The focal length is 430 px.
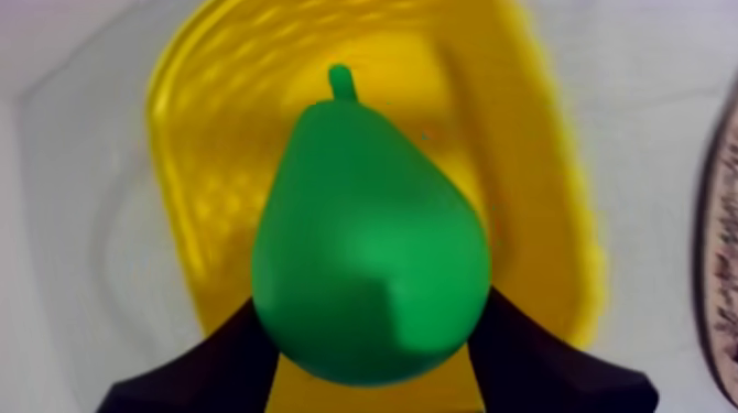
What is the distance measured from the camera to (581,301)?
15.4 centimetres

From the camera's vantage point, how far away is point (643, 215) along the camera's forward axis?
0.246 metres

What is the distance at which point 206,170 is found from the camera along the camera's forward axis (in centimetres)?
23.5

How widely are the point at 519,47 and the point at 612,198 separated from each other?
152mm

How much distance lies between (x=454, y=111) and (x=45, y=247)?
1.561 feet

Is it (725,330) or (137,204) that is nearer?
(725,330)

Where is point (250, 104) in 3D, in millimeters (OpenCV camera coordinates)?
(-79, -68, 270)

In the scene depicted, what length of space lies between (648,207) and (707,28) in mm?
150

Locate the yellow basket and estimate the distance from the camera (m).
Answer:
(539, 164), 0.180 m

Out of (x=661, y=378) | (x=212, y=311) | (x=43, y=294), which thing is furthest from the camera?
(x=43, y=294)

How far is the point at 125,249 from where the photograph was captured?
0.361 m

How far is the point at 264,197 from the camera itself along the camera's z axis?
0.274 metres

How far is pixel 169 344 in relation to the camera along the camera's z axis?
351 millimetres

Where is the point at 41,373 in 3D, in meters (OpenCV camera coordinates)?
(-0.406, 0.207, 0.381)

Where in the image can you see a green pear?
(368, 252)

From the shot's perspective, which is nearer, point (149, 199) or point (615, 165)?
point (615, 165)

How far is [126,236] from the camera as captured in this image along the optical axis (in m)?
0.360

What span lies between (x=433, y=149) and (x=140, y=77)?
279mm

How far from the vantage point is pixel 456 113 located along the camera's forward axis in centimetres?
27.5
